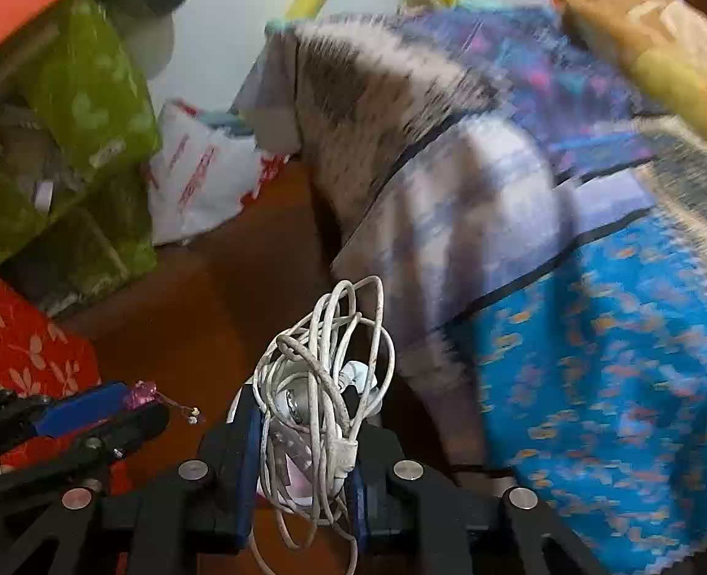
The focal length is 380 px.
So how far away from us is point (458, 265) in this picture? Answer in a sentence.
Point (458, 265) has a depth from the camera of 24.9 centimetres.
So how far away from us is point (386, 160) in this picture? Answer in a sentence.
Point (386, 160) has a depth from the camera of 26.9 centimetres.
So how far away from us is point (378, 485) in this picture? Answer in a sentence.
Point (378, 485) has a depth from the camera of 7.5 centimetres.
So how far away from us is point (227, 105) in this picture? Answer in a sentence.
Point (227, 105) has a depth from the camera of 92.3 centimetres.
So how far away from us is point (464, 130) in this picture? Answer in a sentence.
Point (464, 130) has a depth from the camera of 22.3 centimetres.
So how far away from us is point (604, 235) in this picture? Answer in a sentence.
Point (604, 235) has a depth from the camera of 21.0 centimetres.
